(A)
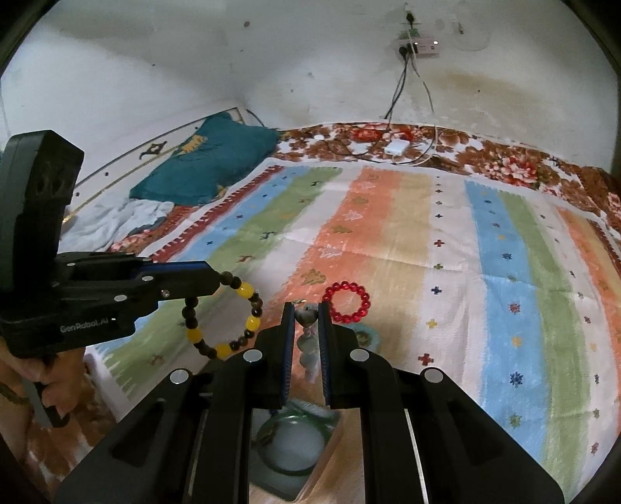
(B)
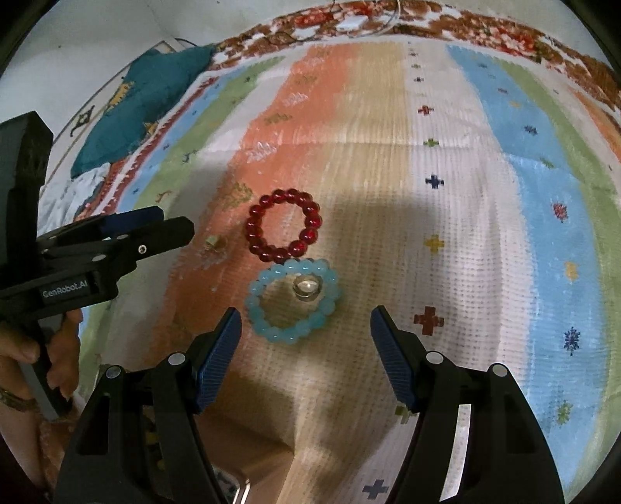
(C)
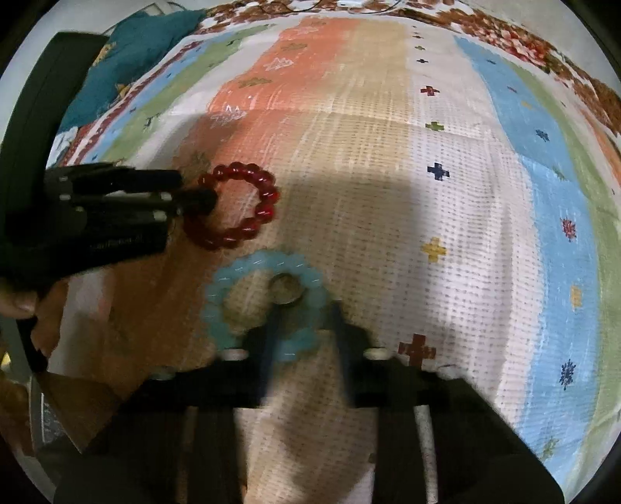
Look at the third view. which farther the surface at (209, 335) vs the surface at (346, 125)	the surface at (346, 125)
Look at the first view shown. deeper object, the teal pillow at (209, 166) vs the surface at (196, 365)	the teal pillow at (209, 166)
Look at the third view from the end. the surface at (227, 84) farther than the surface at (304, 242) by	56 centimeters
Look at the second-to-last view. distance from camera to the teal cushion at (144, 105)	46 centimeters
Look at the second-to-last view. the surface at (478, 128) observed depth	19 centimeters
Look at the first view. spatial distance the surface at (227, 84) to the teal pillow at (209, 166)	71 centimeters
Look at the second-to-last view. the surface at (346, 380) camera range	13 centimeters
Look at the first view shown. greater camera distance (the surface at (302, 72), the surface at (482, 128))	the surface at (302, 72)
